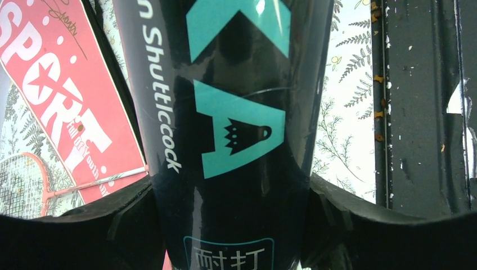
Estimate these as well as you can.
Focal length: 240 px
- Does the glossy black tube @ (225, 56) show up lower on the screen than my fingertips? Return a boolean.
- false
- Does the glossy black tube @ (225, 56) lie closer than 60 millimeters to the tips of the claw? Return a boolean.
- false
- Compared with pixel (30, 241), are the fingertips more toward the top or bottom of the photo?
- top
